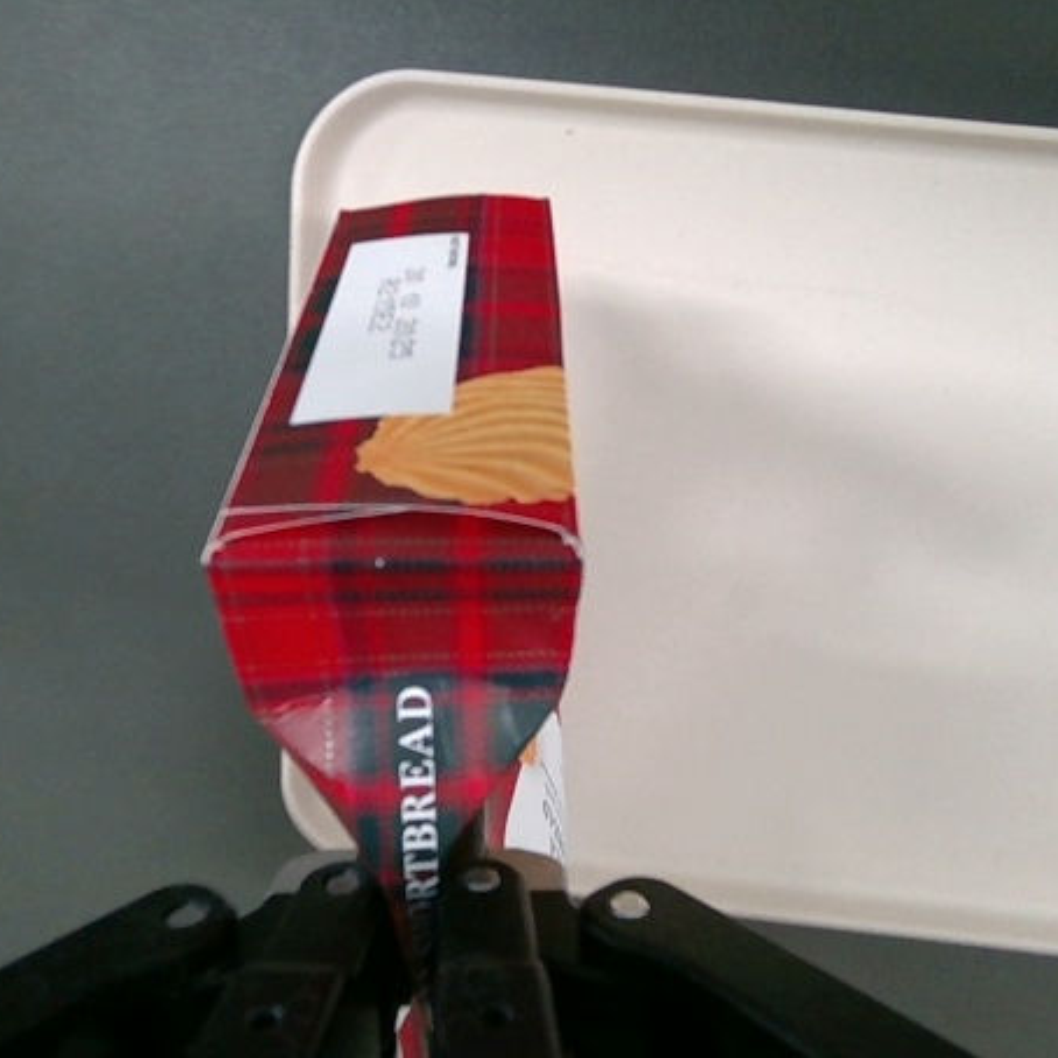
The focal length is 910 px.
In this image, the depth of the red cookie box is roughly 10 cm.
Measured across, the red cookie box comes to 4 cm.
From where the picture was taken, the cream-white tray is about 29 cm away.
